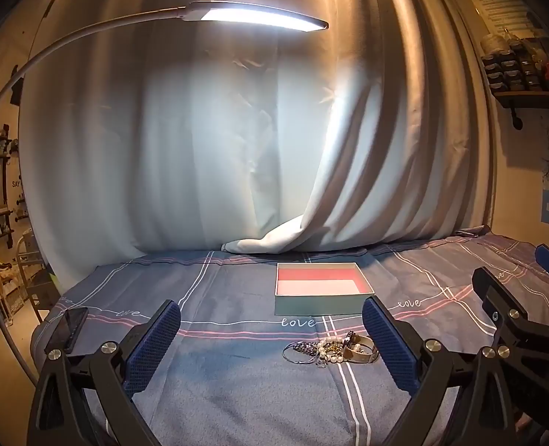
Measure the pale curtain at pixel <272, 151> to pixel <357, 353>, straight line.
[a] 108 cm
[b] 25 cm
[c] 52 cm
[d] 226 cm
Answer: c
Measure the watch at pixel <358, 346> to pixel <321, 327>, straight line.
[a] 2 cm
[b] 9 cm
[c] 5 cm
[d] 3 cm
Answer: b
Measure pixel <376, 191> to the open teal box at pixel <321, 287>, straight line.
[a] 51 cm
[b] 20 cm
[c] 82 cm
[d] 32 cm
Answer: d
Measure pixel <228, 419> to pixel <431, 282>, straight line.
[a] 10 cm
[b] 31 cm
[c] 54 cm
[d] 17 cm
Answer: c
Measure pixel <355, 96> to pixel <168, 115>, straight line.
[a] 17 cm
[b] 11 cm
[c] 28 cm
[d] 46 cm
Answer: d
